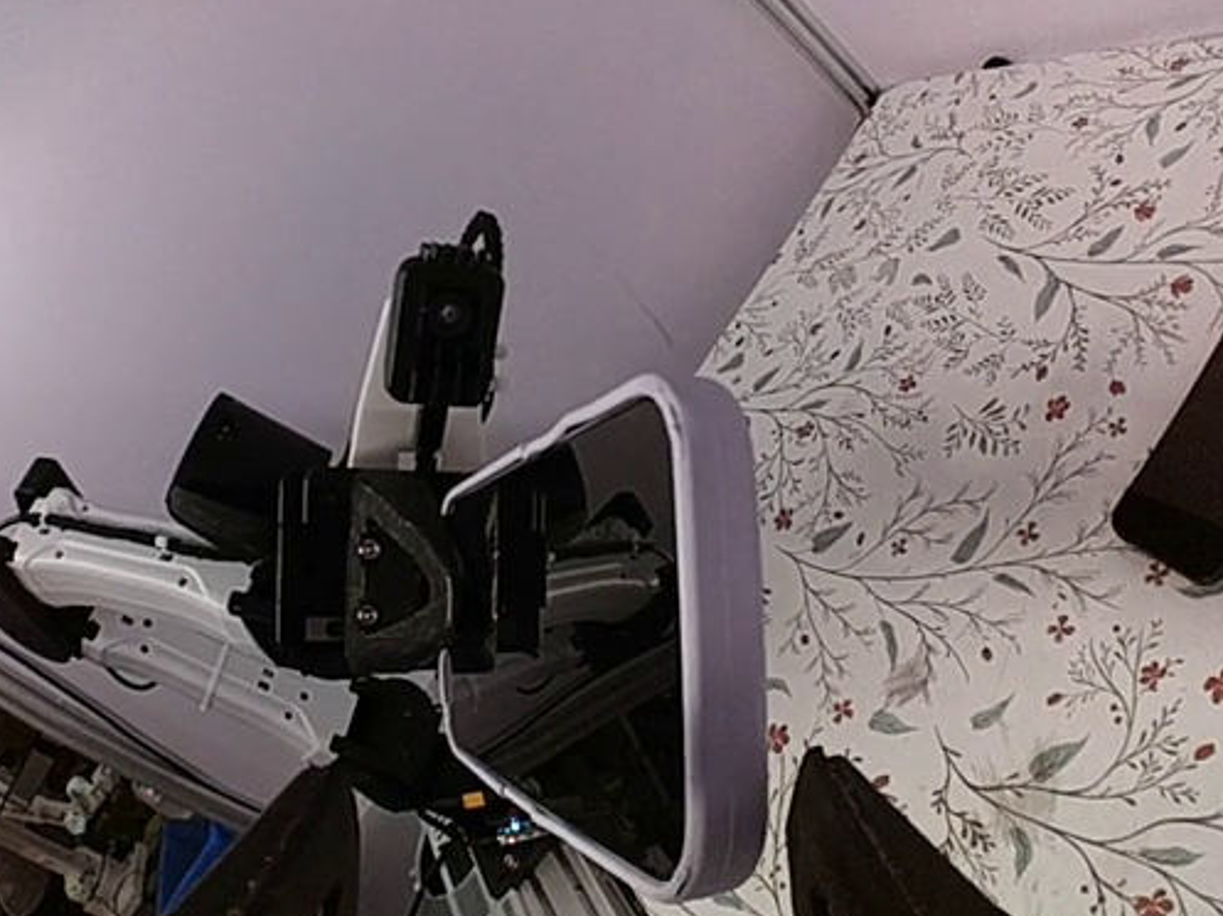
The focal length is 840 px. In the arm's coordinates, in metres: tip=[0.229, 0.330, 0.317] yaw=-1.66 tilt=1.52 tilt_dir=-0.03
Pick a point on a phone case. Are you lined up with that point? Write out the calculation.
Phone case: pixel (717, 565)
Spot straight below the gripper: (657, 844)
Offset right in the picture ≈ 0.028 m
Offset up in the picture ≈ 0.022 m
Picture right, in the arm's axes = (cos(yaw), sin(yaw)) = (cos(-1.66), sin(-1.66)) = (-0.089, -0.996)
Picture up, in the arm's axes = (-sin(yaw), cos(yaw)) = (0.996, -0.089)
Move = offset right · picture right + offset up · picture up = 0.028 · (-0.089, -0.996) + 0.022 · (0.996, -0.089) = (0.019, -0.030) m
Goal = tip + move = (0.229, 0.330) + (0.019, -0.030) = (0.248, 0.300) m
Distance to move = √(0.019² + (-0.030)²) = 0.036 m
Lined up (within 0.02 m)? 0.036 ≥ 0.02, so no
